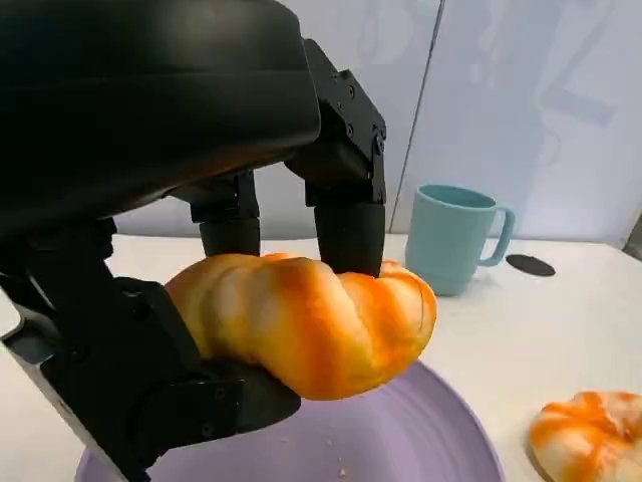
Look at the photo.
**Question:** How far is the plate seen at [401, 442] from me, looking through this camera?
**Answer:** 228 millimeters

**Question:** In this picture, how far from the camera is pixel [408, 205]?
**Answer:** 506 millimeters

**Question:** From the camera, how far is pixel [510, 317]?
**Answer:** 370 millimeters

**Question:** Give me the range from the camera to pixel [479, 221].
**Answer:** 349 millimeters

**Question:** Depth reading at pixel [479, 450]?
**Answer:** 207 millimeters

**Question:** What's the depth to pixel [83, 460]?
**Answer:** 170 millimeters

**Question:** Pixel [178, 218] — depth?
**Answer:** 458 millimeters

